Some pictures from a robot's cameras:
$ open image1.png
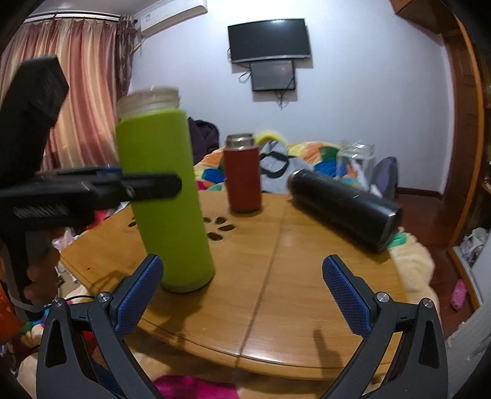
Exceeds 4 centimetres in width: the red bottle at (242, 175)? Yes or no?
yes

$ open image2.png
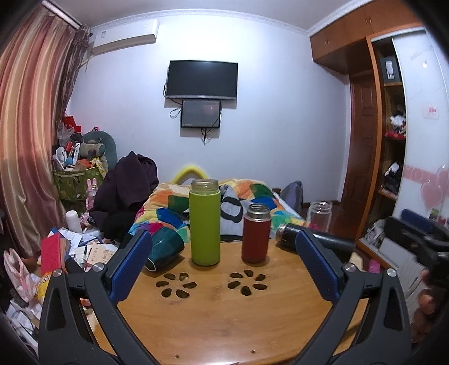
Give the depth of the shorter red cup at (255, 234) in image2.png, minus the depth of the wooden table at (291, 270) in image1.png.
14.8 centimetres

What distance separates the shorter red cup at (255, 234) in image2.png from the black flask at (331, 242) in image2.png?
around 18.8 centimetres

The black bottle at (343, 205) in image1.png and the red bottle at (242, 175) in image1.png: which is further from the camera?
the red bottle

